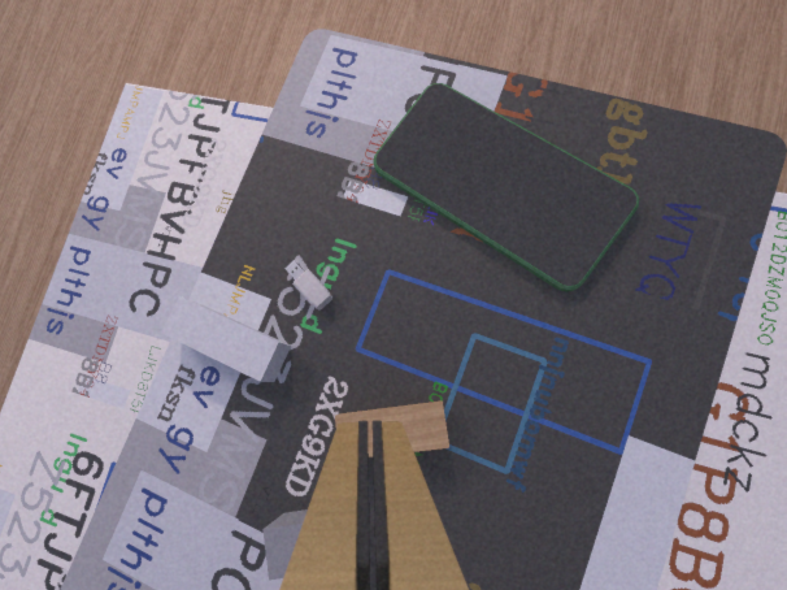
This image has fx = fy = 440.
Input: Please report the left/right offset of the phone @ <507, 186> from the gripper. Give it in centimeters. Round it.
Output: right: 9cm
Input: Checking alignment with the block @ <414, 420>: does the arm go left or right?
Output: right
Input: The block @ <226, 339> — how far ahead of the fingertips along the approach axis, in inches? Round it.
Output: approx. 7in
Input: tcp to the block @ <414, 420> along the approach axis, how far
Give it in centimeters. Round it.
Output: approx. 13cm
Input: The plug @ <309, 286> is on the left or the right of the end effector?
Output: left
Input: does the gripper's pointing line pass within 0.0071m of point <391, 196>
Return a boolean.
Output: false
